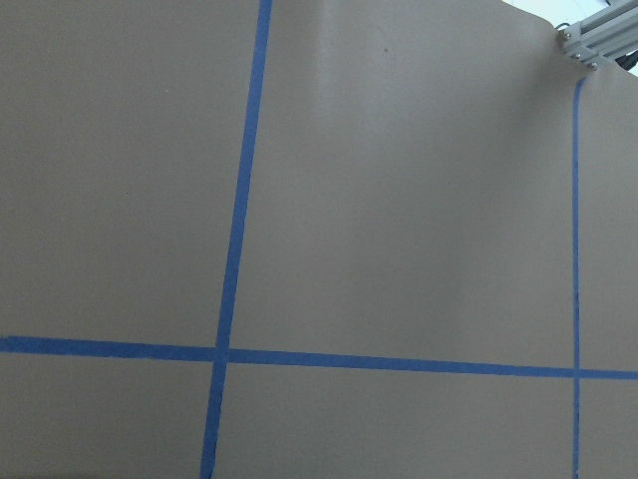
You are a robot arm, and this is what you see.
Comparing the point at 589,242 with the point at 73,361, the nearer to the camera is the point at 73,361.
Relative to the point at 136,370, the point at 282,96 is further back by 71 millimeters.
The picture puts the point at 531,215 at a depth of 500 millimeters.
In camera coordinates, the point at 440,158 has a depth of 447 millimeters.
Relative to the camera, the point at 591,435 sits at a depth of 508 millimeters.
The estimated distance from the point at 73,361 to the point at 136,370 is 38 millimeters.
